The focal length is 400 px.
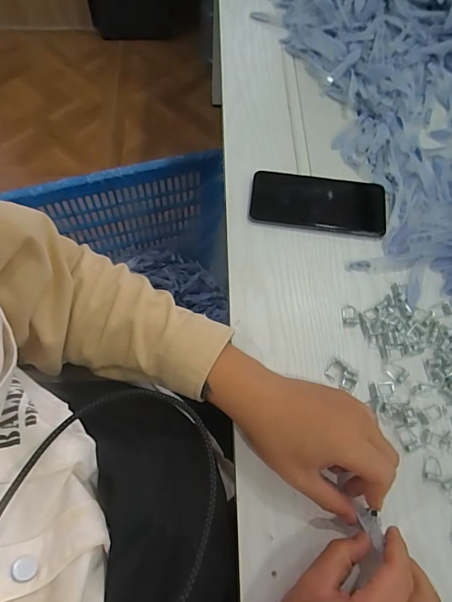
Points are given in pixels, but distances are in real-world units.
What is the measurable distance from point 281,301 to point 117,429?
0.694 feet

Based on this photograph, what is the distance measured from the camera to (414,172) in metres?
0.512

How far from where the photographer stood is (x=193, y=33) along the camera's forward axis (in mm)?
1581

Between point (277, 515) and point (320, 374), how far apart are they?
5.38 inches

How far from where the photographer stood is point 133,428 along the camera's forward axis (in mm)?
328

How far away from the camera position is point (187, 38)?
159.8 centimetres

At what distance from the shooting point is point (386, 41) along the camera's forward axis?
582 millimetres

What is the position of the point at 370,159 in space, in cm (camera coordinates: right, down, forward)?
(18.1, -17.7, 51.8)

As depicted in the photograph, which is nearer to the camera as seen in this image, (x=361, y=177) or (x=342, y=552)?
(x=342, y=552)

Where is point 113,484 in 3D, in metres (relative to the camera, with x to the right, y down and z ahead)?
(-0.089, 0.146, 0.310)

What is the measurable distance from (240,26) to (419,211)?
41.9 centimetres

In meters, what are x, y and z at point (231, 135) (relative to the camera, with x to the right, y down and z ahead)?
(0.007, -0.217, 0.541)

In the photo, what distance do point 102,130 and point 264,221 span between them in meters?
1.213

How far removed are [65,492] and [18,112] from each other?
165.0 centimetres

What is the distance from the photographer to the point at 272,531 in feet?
1.101

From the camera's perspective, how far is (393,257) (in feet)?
1.518

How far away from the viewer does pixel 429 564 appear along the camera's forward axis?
1.066ft

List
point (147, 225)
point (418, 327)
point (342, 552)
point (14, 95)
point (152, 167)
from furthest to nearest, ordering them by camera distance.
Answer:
point (14, 95) → point (147, 225) → point (152, 167) → point (418, 327) → point (342, 552)

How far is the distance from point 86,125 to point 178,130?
0.336 m

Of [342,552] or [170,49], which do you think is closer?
[342,552]

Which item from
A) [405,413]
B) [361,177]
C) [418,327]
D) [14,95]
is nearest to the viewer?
[405,413]

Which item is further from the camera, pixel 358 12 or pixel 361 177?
pixel 358 12

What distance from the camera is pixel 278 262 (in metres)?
0.454
